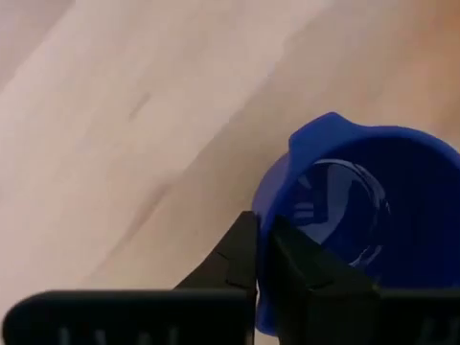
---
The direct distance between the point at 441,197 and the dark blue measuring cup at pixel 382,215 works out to 26 mm.
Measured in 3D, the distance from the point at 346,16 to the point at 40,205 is 174 mm.
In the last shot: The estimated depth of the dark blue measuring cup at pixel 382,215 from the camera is 134 mm.
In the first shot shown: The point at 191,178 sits 149 mm from the camera.
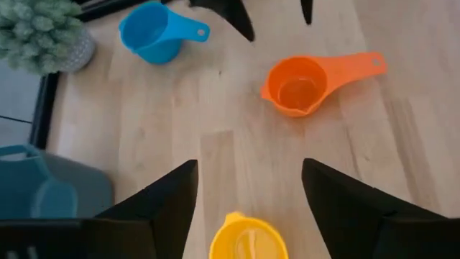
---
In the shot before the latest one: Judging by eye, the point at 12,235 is 148 mm from the camera.
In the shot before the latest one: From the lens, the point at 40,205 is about 148 mm away.
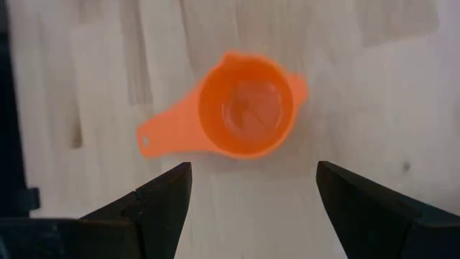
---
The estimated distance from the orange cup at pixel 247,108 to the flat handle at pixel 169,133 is 66 mm.
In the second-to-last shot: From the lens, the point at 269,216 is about 273 mm away.
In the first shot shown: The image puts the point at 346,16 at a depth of 150 mm.
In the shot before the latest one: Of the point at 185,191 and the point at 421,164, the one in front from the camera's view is the point at 185,191.
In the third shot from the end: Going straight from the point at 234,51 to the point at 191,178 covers 64 mm.
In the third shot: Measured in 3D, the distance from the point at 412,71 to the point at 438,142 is 53 mm.
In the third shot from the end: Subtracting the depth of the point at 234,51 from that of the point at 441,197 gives -37 mm.
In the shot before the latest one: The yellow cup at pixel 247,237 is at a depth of 266 mm.
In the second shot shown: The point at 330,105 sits 289 mm from the camera.
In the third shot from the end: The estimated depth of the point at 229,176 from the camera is 149 mm.
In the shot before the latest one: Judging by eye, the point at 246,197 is 287 mm from the camera.
